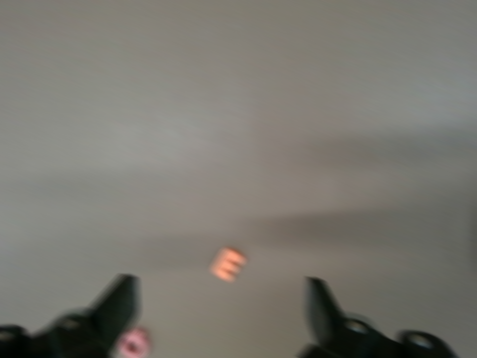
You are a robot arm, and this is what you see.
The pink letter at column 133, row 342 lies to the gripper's left.
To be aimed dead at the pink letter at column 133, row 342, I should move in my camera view down.
